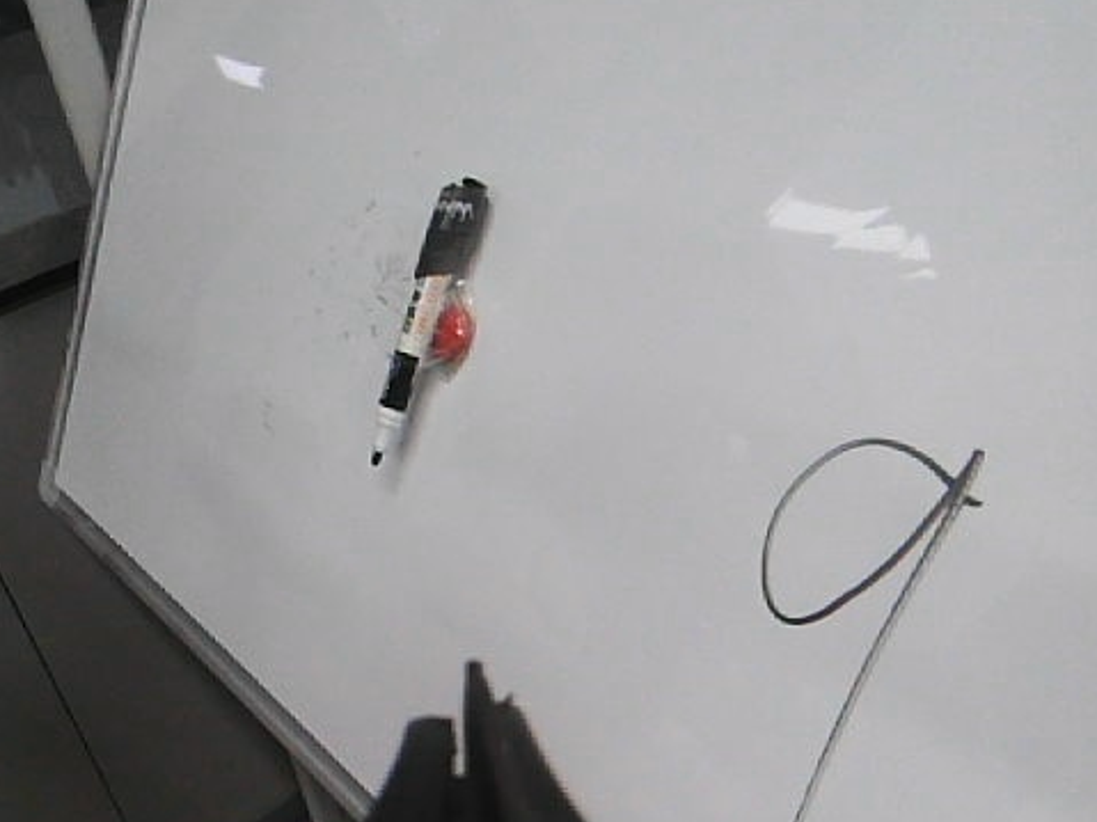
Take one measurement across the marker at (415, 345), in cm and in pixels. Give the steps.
Actual size ≈ 14.7 cm
Endpoints: (376, 464), (471, 179)
Size in the image = √((471 - 376)² + (464 - 179)²) = 300 px
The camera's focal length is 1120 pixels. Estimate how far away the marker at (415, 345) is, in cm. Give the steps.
Distance = focal length · actual size / size in the image = 1120 · 14.7 / 300 = 54.9 cm
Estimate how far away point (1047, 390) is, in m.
0.348
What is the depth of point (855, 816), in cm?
39.4
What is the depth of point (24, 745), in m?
1.077
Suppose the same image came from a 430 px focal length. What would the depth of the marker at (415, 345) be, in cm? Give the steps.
Distance = focal length · actual size / size in the image = 430 · 14.7 / 300 = 21.1 cm
